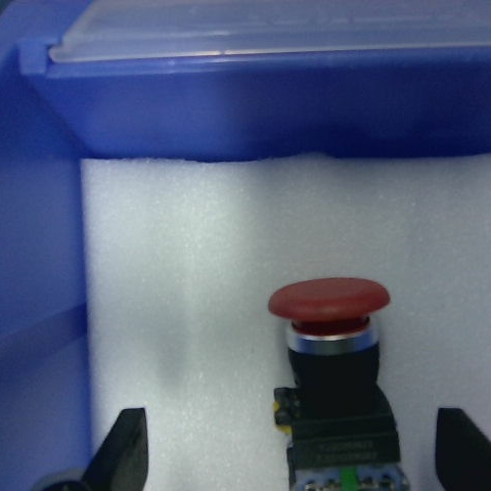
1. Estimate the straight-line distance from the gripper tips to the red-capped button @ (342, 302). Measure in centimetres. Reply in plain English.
4.8 cm away.
